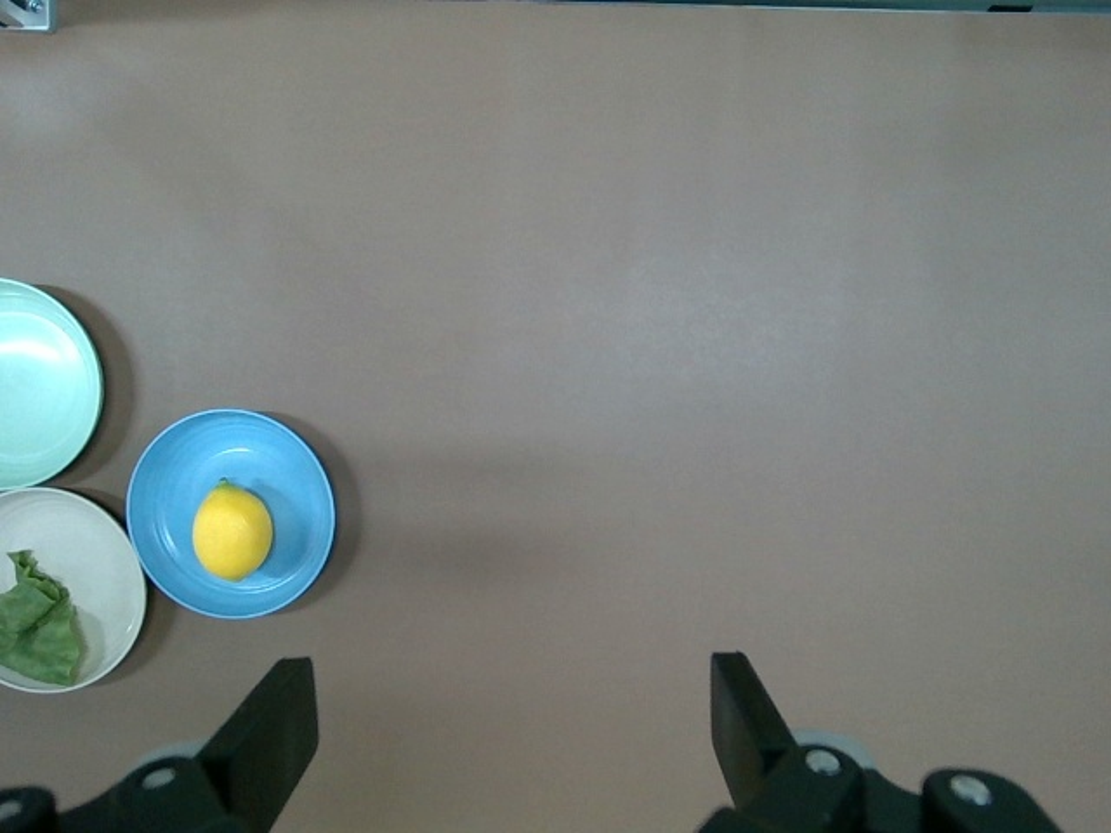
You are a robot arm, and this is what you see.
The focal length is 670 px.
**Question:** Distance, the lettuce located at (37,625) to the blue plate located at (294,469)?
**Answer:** Roughly 0.294 meters

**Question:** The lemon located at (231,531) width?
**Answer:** Roughly 0.068 meters

